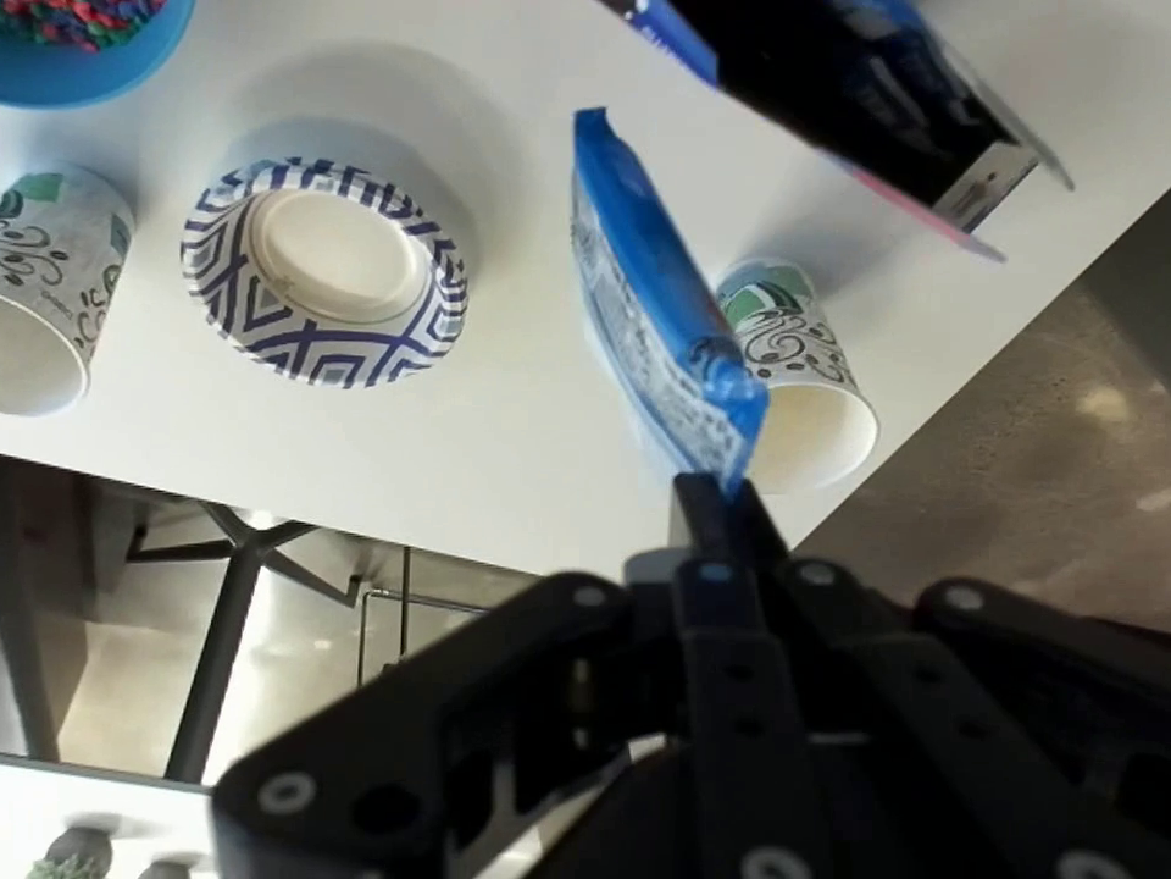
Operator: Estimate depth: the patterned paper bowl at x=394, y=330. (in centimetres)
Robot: Approximately 53.3 cm.
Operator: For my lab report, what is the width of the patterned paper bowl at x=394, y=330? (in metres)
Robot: Close to 0.147 m.
